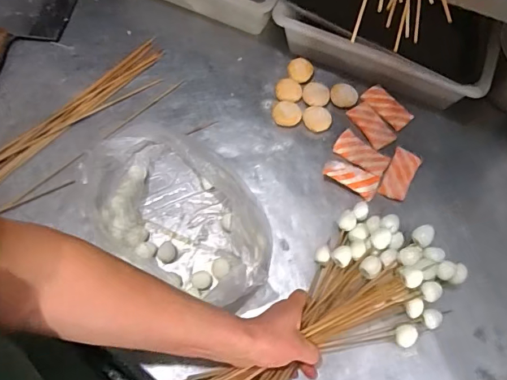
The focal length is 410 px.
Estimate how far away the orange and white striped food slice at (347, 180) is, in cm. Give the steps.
Endpoints: (324, 166), (376, 190)
True size ≈ 8.6 cm
Size in pixels = sqrt((376 - 324)^2 + (190 - 166)^2) = 57 px
Depth = focal length * true size / size in pixels = 410 * 8.6 / 57 = 61.9 cm
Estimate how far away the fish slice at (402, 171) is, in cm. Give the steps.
Endpoints: (410, 152), (388, 199)
True size ≈ 7.9 cm
Size in pixels = sqrt((410 - 388)^2 + (199 - 152)^2) = 52 px
Depth = focal length * true size / size in pixels = 410 * 7.9 / 52 = 62.3 cm
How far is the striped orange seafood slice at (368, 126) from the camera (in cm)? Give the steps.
Endpoints: (355, 106), (388, 145)
True size ≈ 8.2 cm
Size in pixels = sqrt((388 - 355)^2 + (145 - 106)^2) = 51 px
Depth = focal length * true size / size in pixels = 410 * 8.2 / 51 = 65.9 cm
